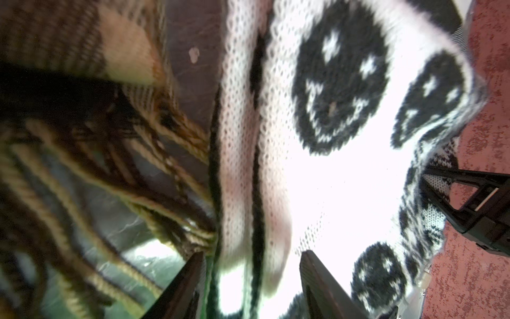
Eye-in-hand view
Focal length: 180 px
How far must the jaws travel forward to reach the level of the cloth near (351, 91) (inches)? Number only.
1.2

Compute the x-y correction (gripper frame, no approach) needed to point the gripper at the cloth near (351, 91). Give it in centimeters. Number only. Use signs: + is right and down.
[+4.8, -7.6]

